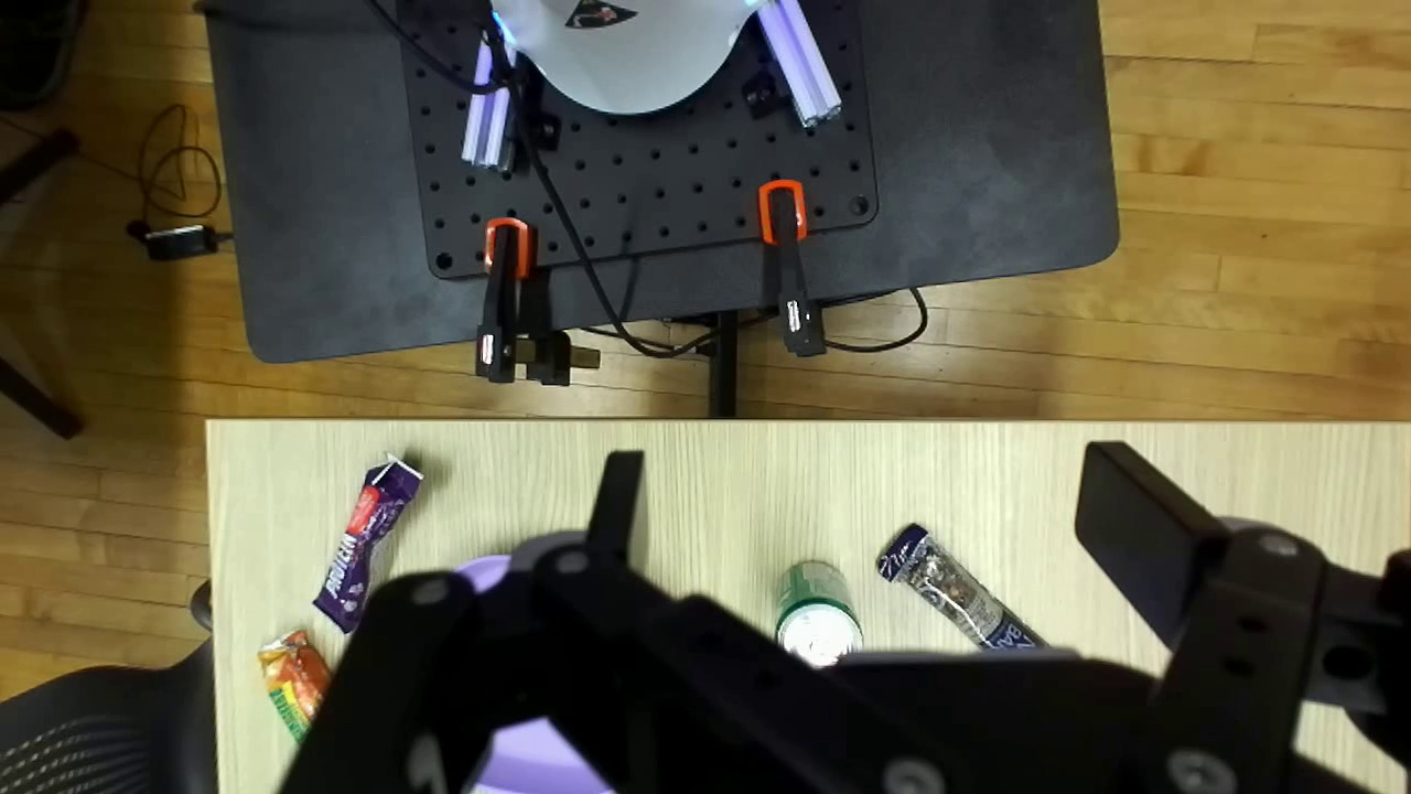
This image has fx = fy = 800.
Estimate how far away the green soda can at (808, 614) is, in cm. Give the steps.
Real size ~ 5.3 cm
Endpoints: (775, 626), (851, 600)
Size in the image = sqrt((851 - 775)**2 + (626 - 600)**2) = 80 px
Distance = focal length * real size / size in the image = 800 * 5.3 / 80 = 53.0 cm
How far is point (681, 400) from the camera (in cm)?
135.4
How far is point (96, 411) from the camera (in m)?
1.470
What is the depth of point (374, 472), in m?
0.617
